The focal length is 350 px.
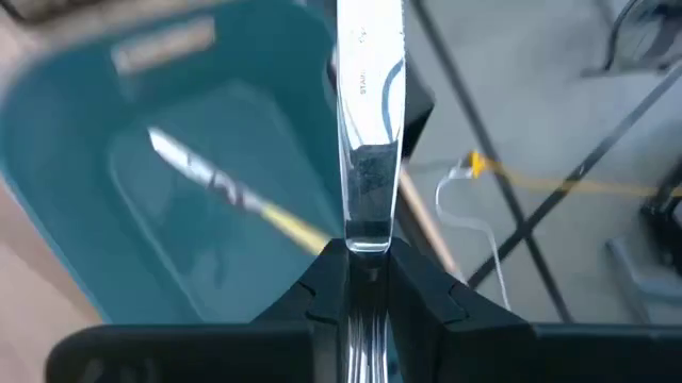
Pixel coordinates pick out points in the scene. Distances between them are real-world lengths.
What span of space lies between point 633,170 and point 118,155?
2.85m

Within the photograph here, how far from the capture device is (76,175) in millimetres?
212

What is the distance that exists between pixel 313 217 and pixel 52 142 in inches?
7.92

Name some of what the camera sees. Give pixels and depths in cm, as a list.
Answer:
- blue bin (96, 160): 24.8 cm
- yellow-handled utensil (223, 192): 29.7 cm
- silver knife (367, 127): 8.6 cm

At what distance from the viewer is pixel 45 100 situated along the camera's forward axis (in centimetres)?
17.2

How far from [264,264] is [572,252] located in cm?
213.6

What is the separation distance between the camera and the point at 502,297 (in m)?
1.68

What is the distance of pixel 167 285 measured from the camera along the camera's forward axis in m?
0.28

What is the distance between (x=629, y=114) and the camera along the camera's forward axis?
219.5cm

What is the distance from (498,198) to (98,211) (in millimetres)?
1725

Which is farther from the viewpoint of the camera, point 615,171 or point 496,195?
point 615,171

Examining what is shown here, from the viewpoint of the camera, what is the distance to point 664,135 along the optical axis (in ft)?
7.78

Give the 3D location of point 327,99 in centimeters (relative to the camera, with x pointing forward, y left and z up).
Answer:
(26.3, 0.8, 7.1)

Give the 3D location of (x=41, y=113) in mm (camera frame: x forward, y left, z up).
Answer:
(172, 150, 40)

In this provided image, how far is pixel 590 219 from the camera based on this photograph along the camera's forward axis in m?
2.00

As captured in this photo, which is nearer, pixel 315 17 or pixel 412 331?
pixel 412 331

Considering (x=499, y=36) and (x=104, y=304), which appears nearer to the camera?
(x=104, y=304)

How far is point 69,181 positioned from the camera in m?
0.20
